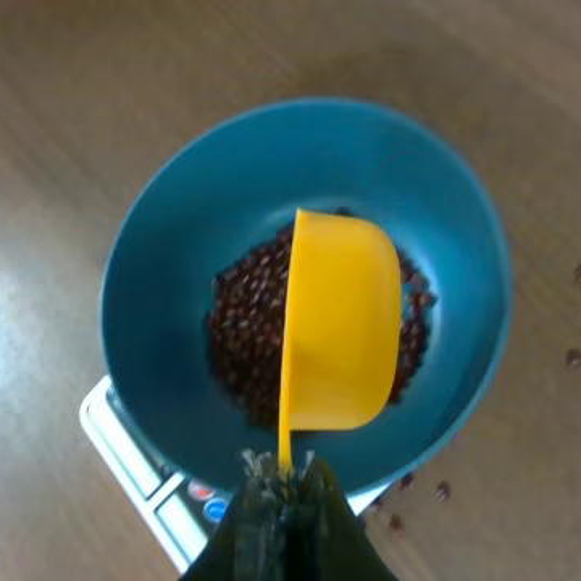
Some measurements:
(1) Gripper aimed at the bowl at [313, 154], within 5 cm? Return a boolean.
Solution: true
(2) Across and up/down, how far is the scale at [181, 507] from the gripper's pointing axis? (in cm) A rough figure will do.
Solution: left: 6 cm; down: 15 cm
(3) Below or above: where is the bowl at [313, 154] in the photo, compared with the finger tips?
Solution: above
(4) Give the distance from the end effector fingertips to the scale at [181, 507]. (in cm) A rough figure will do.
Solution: 21 cm
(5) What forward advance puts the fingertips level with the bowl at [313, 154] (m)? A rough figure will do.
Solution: 0.19 m
